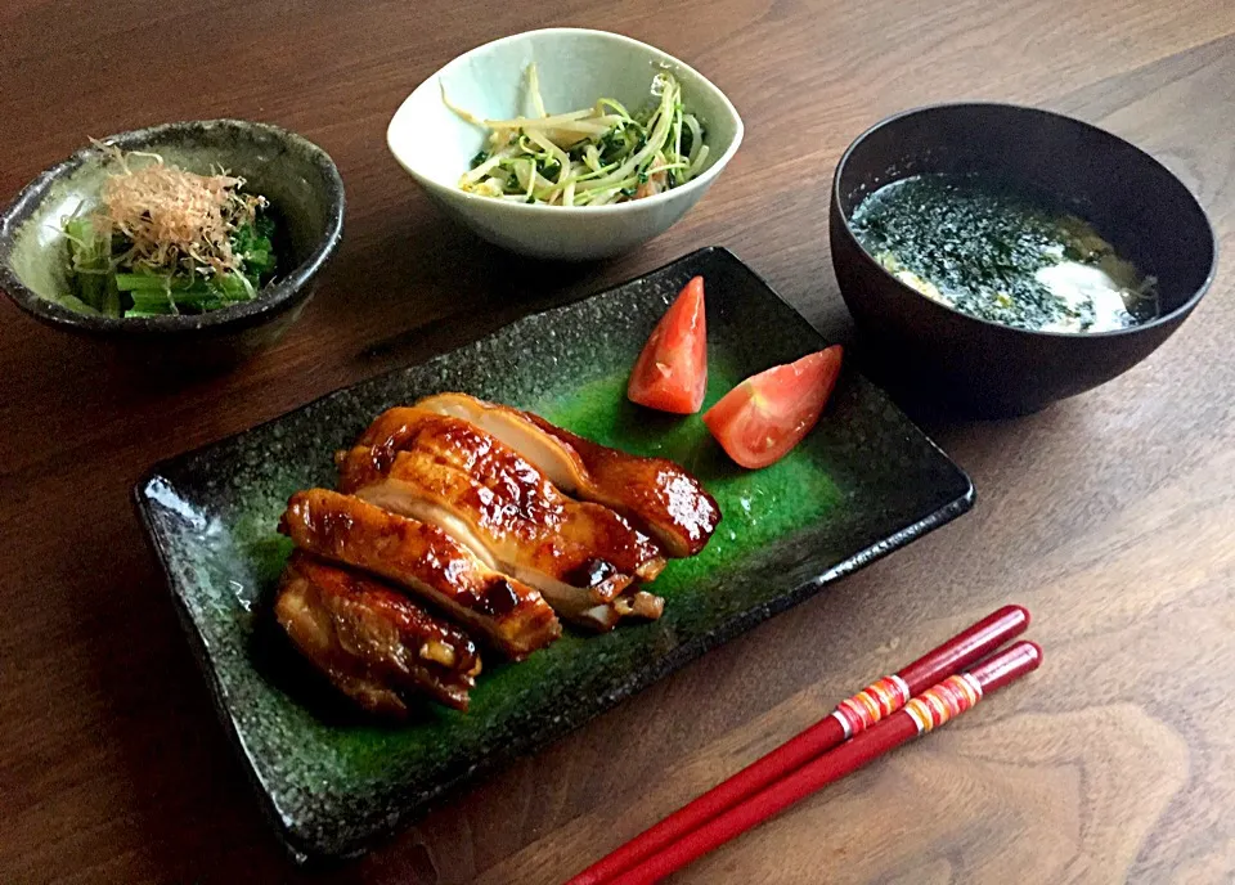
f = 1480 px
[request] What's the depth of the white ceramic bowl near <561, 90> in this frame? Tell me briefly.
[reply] 57.0cm.
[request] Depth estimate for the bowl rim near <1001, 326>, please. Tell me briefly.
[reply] 44.1cm, roughly.
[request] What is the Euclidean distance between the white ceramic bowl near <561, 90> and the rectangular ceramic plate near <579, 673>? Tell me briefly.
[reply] About 25.3cm.
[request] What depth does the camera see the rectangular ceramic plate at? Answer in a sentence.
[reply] Its depth is about 41.7cm.
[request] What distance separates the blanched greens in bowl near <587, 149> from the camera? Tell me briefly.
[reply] Roughly 54.8cm.
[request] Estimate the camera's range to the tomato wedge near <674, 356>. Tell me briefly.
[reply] Around 48.9cm.
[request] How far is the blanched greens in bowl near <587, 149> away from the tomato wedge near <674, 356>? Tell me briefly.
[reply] Straight line: 10.4cm.
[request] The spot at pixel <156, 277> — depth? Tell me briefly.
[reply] Depth: 47.5cm.
